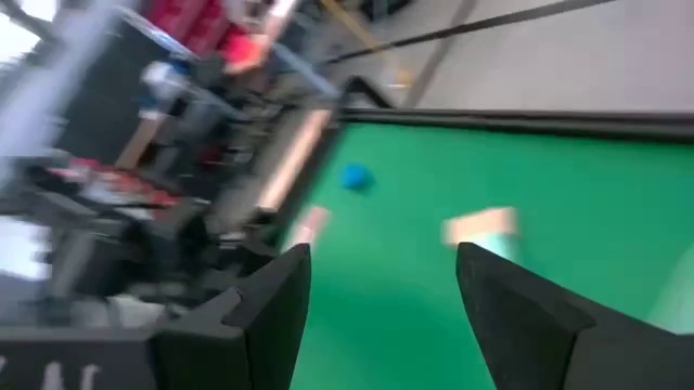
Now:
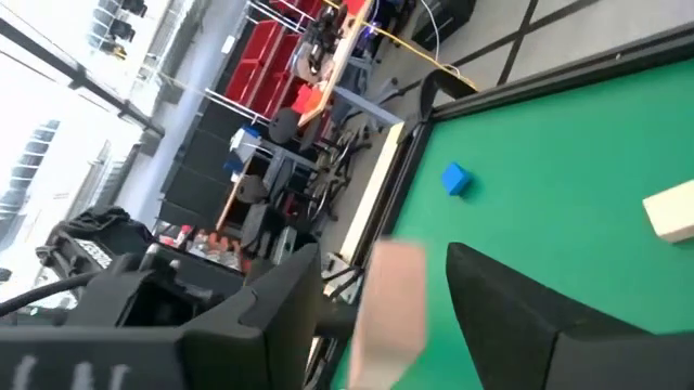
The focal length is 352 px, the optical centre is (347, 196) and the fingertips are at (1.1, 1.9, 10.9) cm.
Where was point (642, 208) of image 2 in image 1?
[440, 225]
